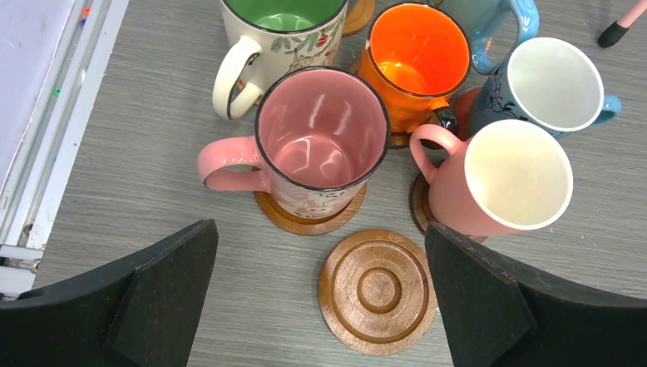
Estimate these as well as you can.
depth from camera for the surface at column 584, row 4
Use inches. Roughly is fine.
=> 17 in or so.
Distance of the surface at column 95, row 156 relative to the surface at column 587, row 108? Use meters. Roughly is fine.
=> It comes to 0.43 m.
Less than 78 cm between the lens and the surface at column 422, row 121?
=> yep
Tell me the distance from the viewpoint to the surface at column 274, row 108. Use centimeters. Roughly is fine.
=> Roughly 25 cm from the viewpoint.
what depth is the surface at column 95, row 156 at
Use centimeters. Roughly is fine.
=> I'd say 33 cm.
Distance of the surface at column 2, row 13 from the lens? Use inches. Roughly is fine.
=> Its depth is about 13 in.
